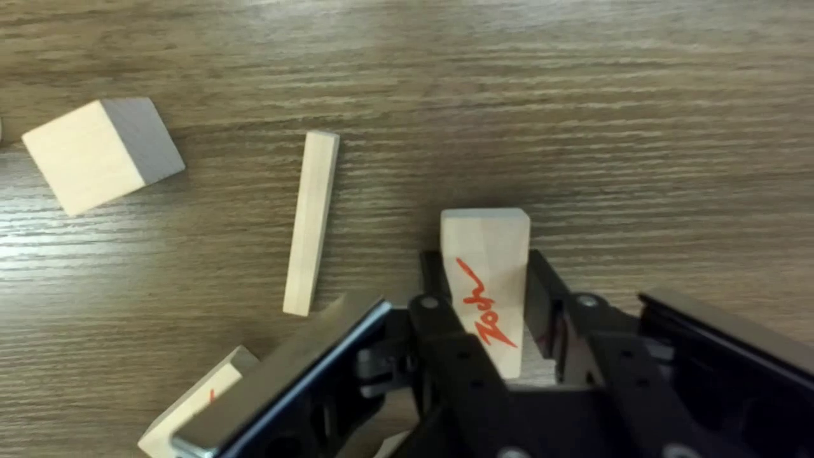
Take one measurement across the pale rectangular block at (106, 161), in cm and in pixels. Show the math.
True span ≈ 2.8 cm
Edge pixels: (82, 107), (122, 195)
Span in pixels = √((122 − 82)² + (195 − 107)²) = 97 px
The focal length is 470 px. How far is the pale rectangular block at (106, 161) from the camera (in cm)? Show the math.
Distance from the camera = focal length × true span ÷ span in pixels = 470 × 2.8 ÷ 97 = 13.6 cm
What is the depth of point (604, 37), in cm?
15.4
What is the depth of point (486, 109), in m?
0.162
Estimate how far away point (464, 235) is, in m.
0.156
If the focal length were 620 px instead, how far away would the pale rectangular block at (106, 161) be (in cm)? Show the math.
Distance from the camera = focal length × true span ÷ span in pixels = 620 × 2.8 ÷ 97 = 17.9 cm
